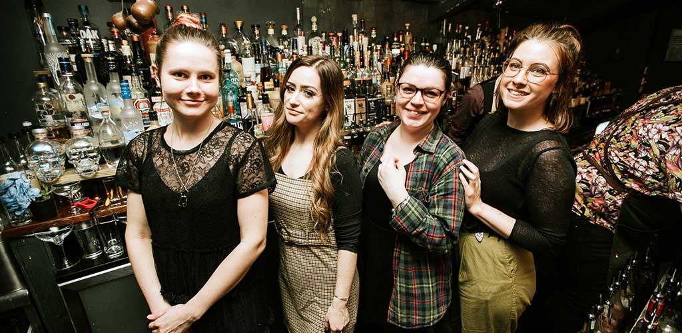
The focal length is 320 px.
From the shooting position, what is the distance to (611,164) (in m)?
1.42

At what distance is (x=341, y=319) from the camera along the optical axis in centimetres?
127

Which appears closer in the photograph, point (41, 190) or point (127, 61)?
point (41, 190)

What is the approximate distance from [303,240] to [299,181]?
25cm

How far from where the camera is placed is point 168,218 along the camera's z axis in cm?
101

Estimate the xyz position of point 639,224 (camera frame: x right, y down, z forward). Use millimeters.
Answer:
(1327, 256, 1403)

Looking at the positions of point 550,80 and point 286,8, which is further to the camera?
point 286,8

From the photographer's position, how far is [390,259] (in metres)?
1.33

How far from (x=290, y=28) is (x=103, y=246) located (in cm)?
210

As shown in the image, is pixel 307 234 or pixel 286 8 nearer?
pixel 307 234

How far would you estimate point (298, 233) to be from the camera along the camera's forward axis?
1278 mm

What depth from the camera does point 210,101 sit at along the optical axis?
0.96 meters

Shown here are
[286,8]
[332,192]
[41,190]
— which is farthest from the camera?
[286,8]

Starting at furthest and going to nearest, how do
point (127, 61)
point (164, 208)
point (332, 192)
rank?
point (127, 61), point (332, 192), point (164, 208)

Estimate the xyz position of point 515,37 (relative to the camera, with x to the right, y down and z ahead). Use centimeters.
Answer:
(70, -51, 126)

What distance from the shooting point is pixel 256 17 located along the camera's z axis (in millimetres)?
2547

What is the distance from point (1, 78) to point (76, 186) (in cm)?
99

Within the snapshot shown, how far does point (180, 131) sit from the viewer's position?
1.03 m

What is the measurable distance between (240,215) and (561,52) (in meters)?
1.24

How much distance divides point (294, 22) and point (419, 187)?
7.02 ft

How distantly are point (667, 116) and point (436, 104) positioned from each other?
94 cm

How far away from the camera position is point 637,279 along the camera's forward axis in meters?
1.58

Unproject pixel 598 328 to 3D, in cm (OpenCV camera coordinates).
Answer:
(128, 81, 158)
